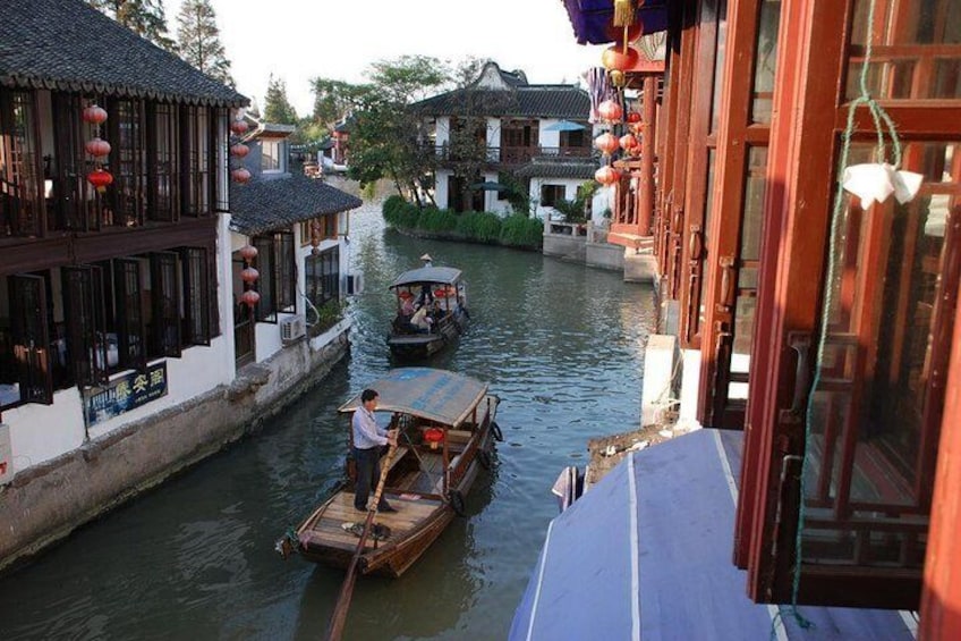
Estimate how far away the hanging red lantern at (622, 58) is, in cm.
738.3
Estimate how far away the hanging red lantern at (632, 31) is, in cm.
793.2
